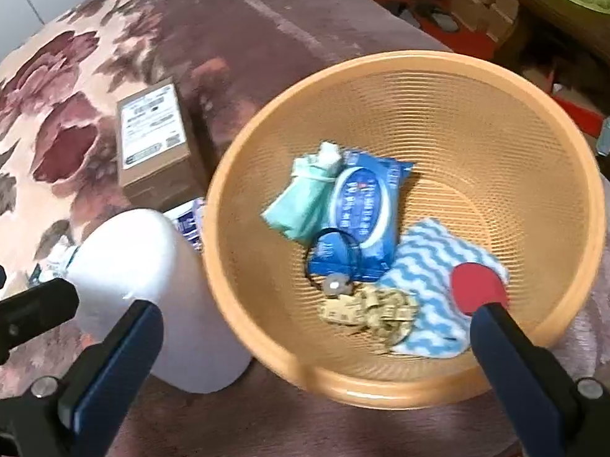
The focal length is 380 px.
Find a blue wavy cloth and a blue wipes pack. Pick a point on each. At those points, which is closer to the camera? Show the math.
Blue wavy cloth: pixel (429, 250), depth: about 28.5 cm
Blue wipes pack: pixel (363, 203), depth: about 31.9 cm
Comparison: 28.5 < 31.9
Closer: blue wavy cloth
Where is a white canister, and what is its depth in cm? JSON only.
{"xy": [136, 256], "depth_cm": 22.3}
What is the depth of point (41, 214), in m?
0.466
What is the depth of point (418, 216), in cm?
33.5
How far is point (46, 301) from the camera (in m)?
0.127
